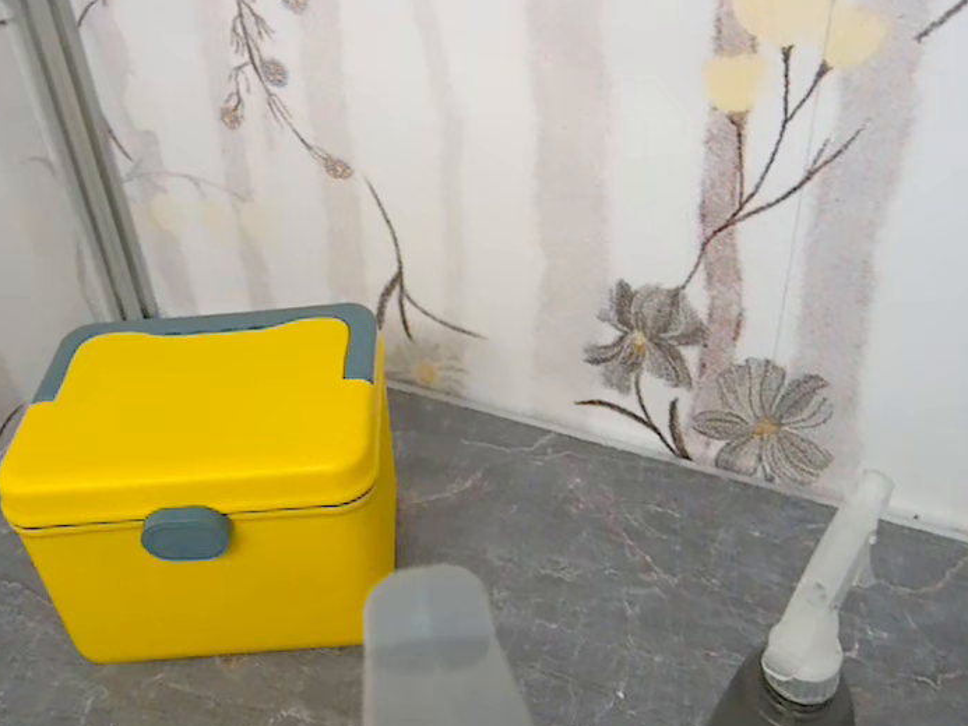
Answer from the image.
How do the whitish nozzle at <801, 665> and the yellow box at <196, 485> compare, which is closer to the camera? the whitish nozzle
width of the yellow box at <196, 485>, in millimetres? about 218 millimetres
